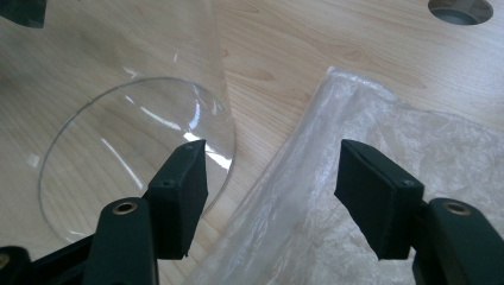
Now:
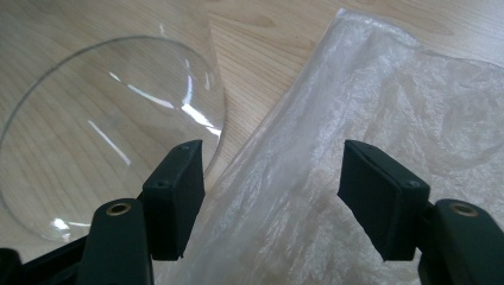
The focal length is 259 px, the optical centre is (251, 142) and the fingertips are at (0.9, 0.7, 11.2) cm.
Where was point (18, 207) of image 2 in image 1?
[57, 222]
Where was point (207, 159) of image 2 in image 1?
[214, 193]
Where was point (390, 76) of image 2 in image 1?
[373, 127]
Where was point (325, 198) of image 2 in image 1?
[322, 235]
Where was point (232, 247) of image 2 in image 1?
[244, 280]
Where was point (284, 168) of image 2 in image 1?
[286, 208]
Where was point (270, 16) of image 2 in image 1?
[270, 70]
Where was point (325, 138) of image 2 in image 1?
[320, 181]
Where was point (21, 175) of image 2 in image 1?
[59, 196]
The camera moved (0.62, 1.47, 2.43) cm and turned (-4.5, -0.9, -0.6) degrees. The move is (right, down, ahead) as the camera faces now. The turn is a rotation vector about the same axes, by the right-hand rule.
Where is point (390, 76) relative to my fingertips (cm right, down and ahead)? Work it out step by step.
Same point in image 1: (373, 127)
Lens distortion: small
Without the rotation = (373, 127) rotated by (4.5, 0.9, 0.6) degrees = (379, 108)
Parallax in y = 108 - 76 = 32 px
Pixels from centre = 108 - 142 = -34 px
Depth = (focal length * move down - pixels from centre * move ahead) / parallax = (259 * 1.47 - (-34) * 2.43) / 32 = (380.73 - (-82.62)) / 32 = 463.35 / 32 = 14.5 cm
Right of the camera = (x - centre x) * depth / focal length = (390 - 251) * 14.5 / 259 = 7.8 cm
Down from the camera = (y - centre y) * depth / focal length = (76 - 142) * 14.5 / 259 = -3.7 cm
From the fingertips = (right, down, depth) - fingertips = (7.8, -3.7, 14.5) - (0.9, 0.7, 11.2) = (6.9, -4.4, 3.3) cm
Would closing now pinch that exact spot? no
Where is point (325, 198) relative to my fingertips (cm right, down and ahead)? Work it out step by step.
Same point in image 1: (322, 235)
Lens distortion: small
Without the rotation = (322, 235) rotated by (4.5, 0.9, 0.6) degrees = (324, 214)
Parallax in y = 214 - 198 = 16 px
Pixels from centre = 214 - 142 = 72 px
Depth = (focal length * move down - pixels from centre * move ahead) / parallax = (259 * 1.47 - 72 * 2.43) / 16 = (380.73 - 174.96) / 16 = 205.77 / 16 = 12.9 cm
Right of the camera = (x - centre x) * depth / focal length = (325 - 251) * 12.9 / 259 = 3.7 cm
Down from the camera = (y - centre y) * depth / focal length = (198 - 142) * 12.9 / 259 = 2.8 cm
From the fingertips = (right, down, depth) - fingertips = (3.7, 2.8, 12.9) - (0.9, 0.7, 11.2) = (2.8, 2.1, 1.7) cm
Would closing now pinch that exact spot? no
